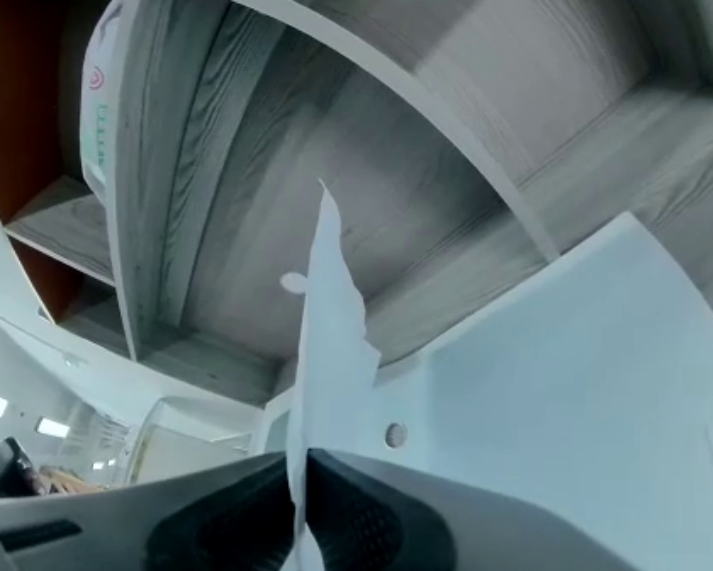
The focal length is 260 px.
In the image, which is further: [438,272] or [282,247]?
[282,247]

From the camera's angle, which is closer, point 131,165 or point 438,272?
point 131,165

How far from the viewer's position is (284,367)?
2.000 feet

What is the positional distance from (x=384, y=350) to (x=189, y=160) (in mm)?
337

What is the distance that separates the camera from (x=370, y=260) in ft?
1.242

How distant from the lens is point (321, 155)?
0.271 metres

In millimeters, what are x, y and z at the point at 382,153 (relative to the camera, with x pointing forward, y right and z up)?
(270, 31, 142)

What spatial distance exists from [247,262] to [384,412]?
0.989 feet

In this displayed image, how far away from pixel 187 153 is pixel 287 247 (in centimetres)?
18.2

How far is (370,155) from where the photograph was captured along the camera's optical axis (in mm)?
271

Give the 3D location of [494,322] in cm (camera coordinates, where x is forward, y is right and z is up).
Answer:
(22.3, 12.6, -3.0)

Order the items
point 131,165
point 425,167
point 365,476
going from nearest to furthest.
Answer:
point 365,476 < point 131,165 < point 425,167

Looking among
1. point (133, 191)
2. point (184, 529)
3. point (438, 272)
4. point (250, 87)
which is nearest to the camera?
point (184, 529)

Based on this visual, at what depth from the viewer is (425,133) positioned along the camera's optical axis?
25.2 centimetres

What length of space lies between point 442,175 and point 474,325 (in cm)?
16.6

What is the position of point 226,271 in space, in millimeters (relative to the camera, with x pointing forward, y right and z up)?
(402, -220, 29)

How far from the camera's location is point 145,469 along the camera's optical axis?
61.1 centimetres

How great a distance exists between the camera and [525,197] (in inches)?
6.38

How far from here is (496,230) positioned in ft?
0.907

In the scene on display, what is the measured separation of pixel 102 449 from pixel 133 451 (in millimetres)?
5109

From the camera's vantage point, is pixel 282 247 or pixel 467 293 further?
pixel 282 247

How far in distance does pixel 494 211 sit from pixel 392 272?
16.2 cm

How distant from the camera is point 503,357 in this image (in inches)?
7.87
